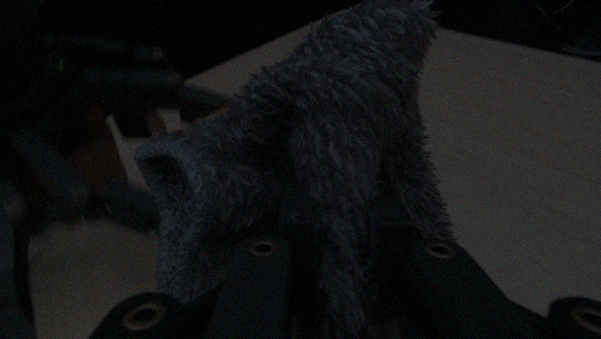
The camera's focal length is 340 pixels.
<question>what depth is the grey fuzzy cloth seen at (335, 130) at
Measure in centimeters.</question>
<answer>8.0 centimeters</answer>
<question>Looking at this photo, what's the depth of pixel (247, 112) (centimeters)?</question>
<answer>9.0 centimeters</answer>
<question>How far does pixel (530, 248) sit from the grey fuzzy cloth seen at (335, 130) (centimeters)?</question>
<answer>23.2 centimeters</answer>
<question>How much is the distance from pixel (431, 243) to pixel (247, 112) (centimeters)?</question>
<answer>5.4 centimeters</answer>
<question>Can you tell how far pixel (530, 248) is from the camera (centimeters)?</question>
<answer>24.2 centimeters</answer>
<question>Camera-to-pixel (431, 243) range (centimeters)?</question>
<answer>7.2 centimeters</answer>
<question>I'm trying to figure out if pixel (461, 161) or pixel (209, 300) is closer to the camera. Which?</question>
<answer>pixel (209, 300)</answer>
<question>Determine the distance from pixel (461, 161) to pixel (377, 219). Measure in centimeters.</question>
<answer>27.3 centimeters</answer>
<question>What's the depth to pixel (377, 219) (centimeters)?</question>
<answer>7.6 centimeters</answer>
